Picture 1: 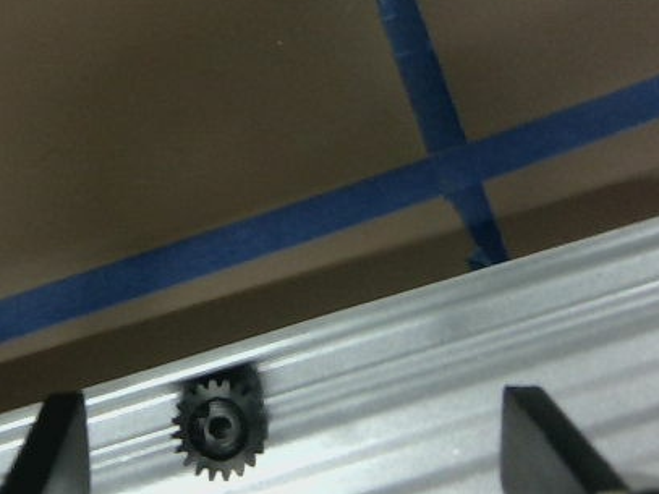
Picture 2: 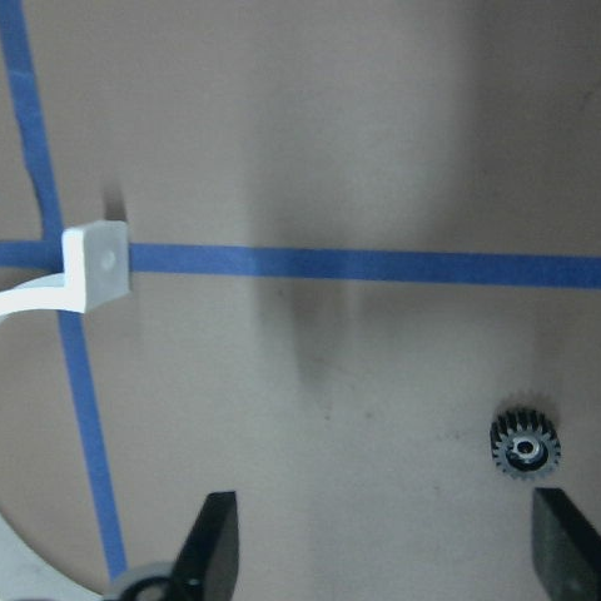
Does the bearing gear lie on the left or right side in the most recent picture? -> right
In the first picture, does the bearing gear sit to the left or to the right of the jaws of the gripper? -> left
